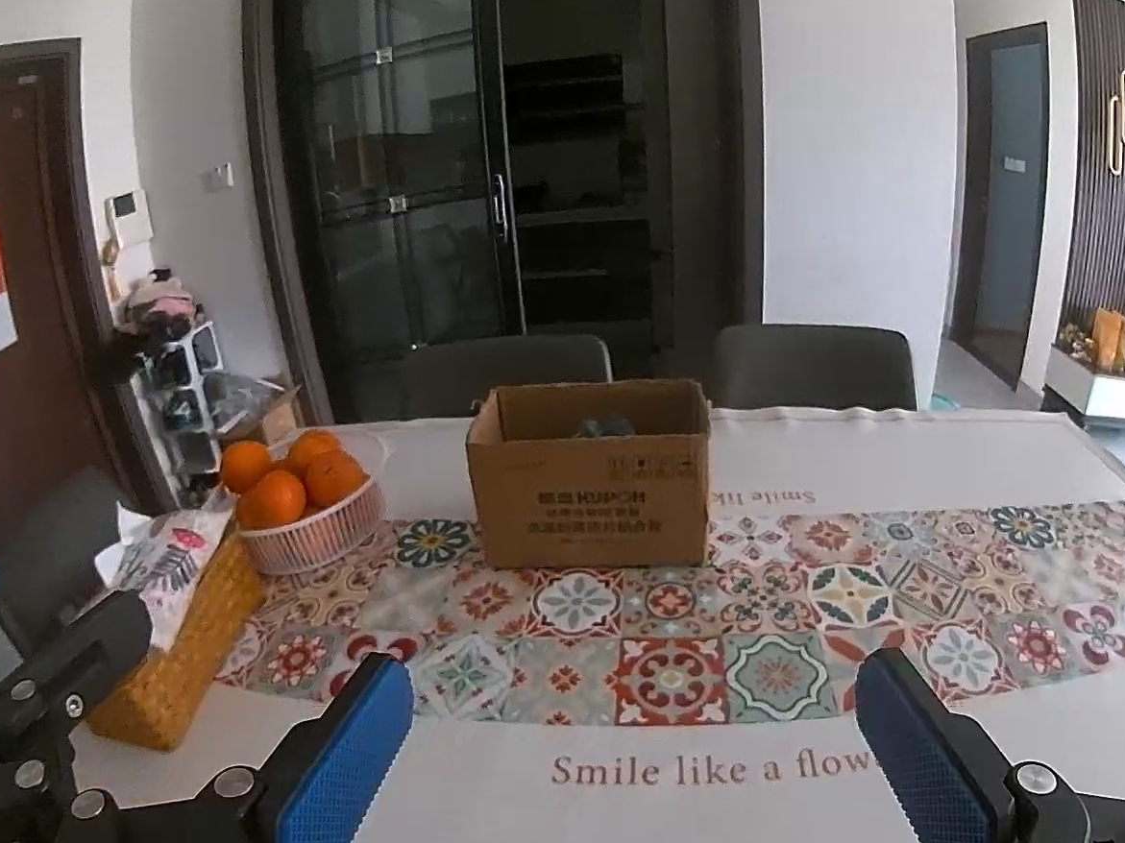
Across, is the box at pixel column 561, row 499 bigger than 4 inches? yes
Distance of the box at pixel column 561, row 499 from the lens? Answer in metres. about 0.577 metres
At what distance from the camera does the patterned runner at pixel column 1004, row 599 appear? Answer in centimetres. about 53.7 centimetres
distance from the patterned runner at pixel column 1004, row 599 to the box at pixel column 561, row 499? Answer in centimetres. about 48.2 centimetres
